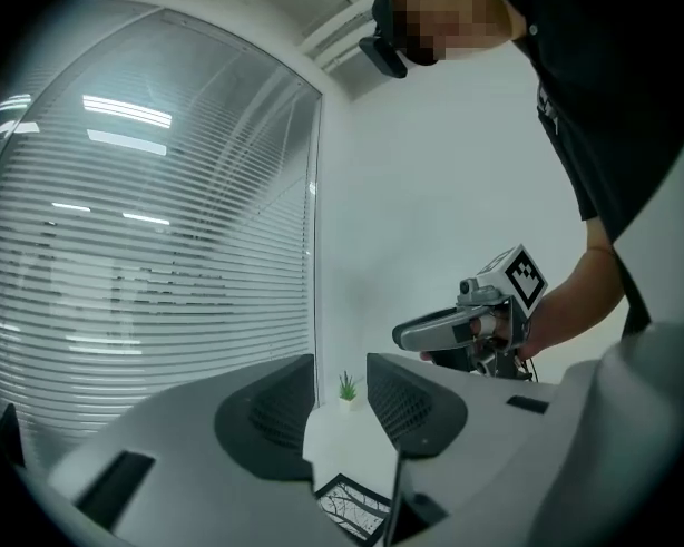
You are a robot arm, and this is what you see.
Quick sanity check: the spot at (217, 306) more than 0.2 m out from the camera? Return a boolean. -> True
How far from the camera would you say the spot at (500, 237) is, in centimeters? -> ~39.2 cm.
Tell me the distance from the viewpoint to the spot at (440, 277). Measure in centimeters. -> ~46.9 cm.
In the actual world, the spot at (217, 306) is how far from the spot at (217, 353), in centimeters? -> ~12.3 cm.
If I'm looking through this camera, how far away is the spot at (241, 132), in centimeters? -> ~43.1 cm.
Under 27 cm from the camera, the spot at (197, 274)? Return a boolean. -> False
